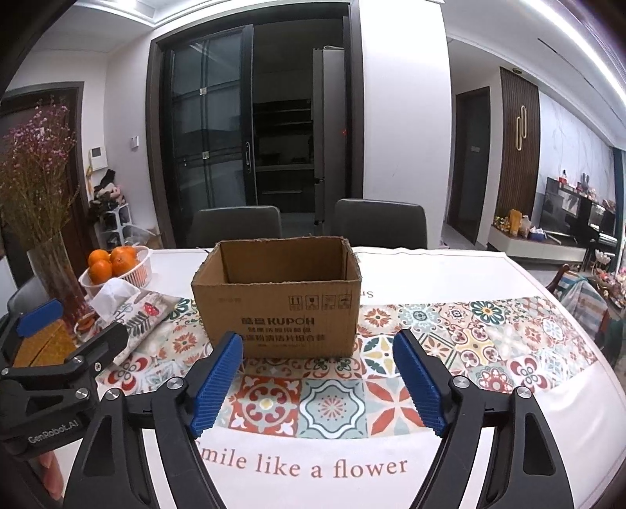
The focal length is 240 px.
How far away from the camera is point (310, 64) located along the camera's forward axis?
2473mm

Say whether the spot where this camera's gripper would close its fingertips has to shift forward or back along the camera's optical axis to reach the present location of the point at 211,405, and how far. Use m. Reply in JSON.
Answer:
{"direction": "back", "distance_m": 0.051}

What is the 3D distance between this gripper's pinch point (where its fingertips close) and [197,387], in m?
0.07

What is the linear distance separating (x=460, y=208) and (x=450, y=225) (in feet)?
1.19

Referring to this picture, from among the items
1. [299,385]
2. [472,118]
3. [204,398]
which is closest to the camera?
[204,398]

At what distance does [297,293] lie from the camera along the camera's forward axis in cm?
29.9

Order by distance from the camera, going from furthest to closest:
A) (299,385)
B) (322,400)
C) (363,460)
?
(299,385)
(322,400)
(363,460)

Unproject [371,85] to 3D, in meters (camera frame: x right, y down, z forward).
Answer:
(0.327, -1.101, 1.112)

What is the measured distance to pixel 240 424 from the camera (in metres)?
0.26

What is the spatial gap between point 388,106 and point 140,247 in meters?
1.46

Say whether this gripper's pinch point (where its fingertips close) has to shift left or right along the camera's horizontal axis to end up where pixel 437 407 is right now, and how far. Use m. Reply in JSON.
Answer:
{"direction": "right", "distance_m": 0.043}

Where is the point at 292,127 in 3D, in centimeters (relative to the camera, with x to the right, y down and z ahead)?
(-34.6, -204.3, 301.8)

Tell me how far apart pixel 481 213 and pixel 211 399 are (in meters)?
3.21

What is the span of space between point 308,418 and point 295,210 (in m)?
3.36

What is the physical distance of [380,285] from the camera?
0.56 m

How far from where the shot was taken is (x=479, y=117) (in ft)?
6.95

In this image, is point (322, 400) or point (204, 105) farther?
point (204, 105)

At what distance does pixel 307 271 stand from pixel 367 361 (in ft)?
0.64

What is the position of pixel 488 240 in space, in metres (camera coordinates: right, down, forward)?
(2.002, -0.343, 2.273)

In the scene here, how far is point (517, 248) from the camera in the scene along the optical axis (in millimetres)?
1872

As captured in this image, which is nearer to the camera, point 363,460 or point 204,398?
point 204,398

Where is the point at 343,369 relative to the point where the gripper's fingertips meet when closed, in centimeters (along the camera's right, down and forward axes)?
(4.0, 11.8, 22.1)

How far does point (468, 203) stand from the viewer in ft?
9.33

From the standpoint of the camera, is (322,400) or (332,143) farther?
(332,143)

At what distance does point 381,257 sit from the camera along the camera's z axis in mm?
693

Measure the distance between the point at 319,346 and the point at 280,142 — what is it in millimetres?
3460

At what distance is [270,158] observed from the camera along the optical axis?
324.6 centimetres
